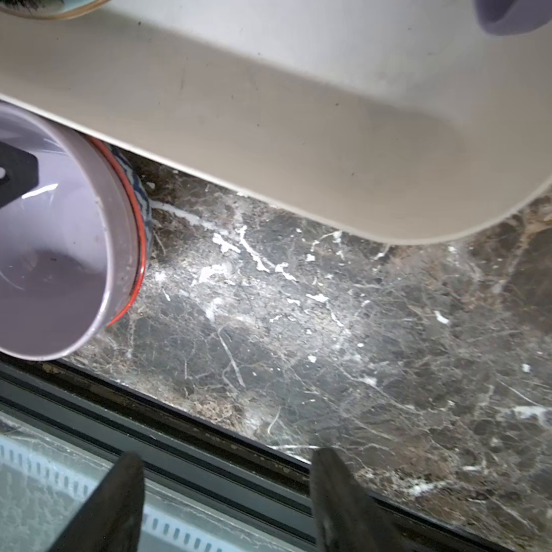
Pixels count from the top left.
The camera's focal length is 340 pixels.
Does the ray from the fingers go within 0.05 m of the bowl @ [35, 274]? Nope
